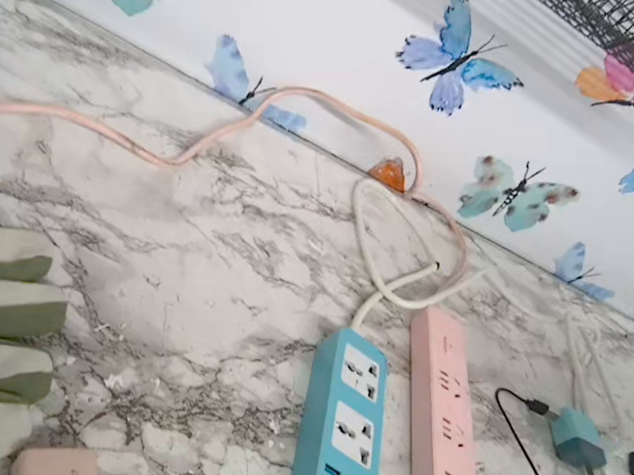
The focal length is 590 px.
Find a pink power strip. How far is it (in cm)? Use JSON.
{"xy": [445, 452], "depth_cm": 44.9}
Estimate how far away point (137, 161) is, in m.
0.486
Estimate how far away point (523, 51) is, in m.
0.597
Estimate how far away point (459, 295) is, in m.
0.628
